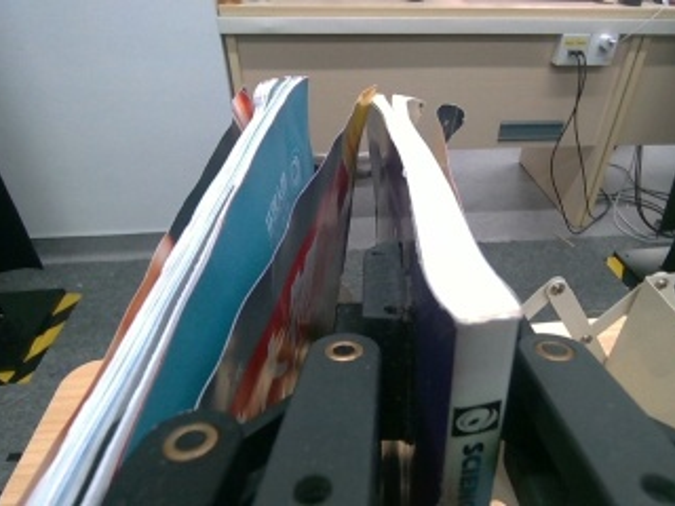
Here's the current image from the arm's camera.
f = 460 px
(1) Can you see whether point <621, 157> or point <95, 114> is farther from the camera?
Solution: Point <621, 157>
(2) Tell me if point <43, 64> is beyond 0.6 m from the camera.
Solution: Yes
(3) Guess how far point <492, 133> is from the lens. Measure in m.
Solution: Approximately 1.44 m
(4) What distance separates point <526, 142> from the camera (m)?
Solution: Approximately 1.46 m
